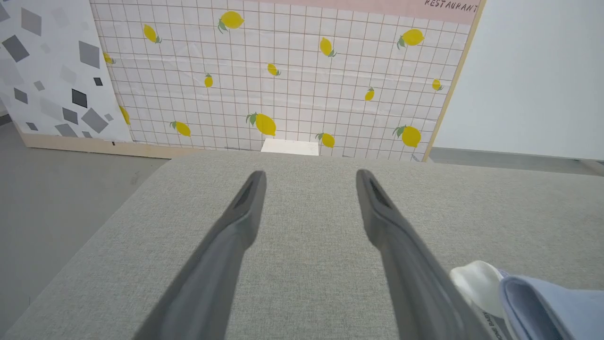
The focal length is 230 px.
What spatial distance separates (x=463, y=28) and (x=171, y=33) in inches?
36.38

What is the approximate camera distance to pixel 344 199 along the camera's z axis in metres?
0.323

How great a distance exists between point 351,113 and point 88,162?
1.103 m

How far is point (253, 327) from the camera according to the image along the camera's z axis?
0.609ft

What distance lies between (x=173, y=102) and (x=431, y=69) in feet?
3.006

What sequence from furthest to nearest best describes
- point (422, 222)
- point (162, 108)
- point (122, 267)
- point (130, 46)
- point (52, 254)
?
point (162, 108), point (130, 46), point (52, 254), point (422, 222), point (122, 267)

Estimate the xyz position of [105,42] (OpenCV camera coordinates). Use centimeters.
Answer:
(-65.2, -39.7, 74.9)

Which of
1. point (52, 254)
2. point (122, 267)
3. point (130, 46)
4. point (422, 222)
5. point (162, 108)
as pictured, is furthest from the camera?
point (162, 108)

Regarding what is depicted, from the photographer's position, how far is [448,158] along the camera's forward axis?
1110 millimetres

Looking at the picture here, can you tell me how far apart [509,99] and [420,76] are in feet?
1.779

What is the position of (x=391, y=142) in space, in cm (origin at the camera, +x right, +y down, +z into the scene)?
(36.0, -7.4, 91.2)

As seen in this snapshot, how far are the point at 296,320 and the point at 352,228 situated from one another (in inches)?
4.79

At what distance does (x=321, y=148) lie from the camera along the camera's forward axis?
36.80 inches

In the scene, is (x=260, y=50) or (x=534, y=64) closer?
(x=260, y=50)

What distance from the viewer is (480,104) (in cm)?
99.1

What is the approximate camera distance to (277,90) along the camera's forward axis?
82.2cm

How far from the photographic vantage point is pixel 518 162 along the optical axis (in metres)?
1.074

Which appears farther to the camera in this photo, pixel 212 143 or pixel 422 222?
pixel 212 143

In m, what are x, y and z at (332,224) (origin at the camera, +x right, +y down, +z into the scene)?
(0.039, 0.076, 0.283)

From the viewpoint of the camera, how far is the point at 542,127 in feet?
3.392

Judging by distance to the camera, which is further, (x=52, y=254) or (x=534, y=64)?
(x=534, y=64)

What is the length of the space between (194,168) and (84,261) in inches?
7.18

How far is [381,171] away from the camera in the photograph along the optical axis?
1.285 feet
